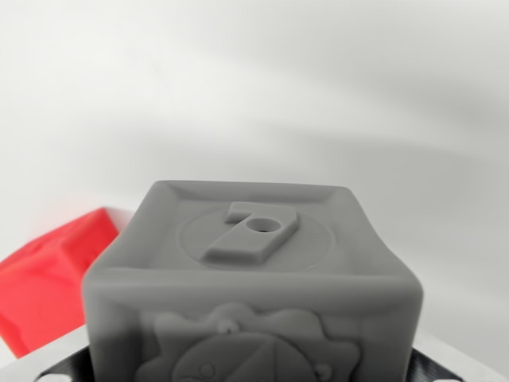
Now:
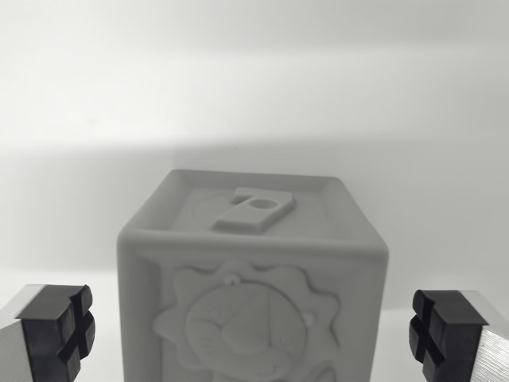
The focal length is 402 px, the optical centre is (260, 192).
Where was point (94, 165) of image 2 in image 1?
[299, 43]
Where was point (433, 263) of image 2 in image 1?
[464, 170]
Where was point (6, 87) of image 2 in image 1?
out of view
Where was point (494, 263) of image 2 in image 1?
[497, 181]
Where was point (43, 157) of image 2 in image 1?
[272, 28]
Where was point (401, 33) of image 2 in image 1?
[496, 28]
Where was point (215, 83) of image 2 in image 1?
[388, 19]
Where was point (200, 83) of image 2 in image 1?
[380, 16]
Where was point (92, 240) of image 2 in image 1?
[276, 90]
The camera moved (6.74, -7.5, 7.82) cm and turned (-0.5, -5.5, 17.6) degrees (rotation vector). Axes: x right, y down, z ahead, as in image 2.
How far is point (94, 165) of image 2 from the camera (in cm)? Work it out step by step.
In image 1: (299, 43)
Lens distortion: small
Without the rotation = (299, 43) rotated by (0.5, 5.5, -17.6) degrees = (290, 27)
Parallax in x = 290 - 94 = 196 px
Pixels from centre = 290 - 260 = 30 px
Depth = (focal length * move right - pixels from centre * move ahead) / parallax = (402 * 6.74 - 30 * 7.82) / 196 = (2709.48 - 234.6) / 196 = 2474.88 / 196 = 12.6 cm
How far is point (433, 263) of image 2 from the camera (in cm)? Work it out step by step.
In image 1: (464, 170)
Lens distortion: small
Without the rotation = (464, 170) rotated by (0.5, 5.5, -17.6) degrees = (497, 95)
Parallax in y = 95 - 263 = -168 px
Pixels from centre = 95 - 192 = -97 px
Depth = (focal length * move down - pixels from centre * move ahead) / parallax = (402 * (-7.5) - (-97) * 7.82) / (-168) = (-3015 - (-758.54)) / (-168) = -2256.46 / (-168) = 13.4 cm
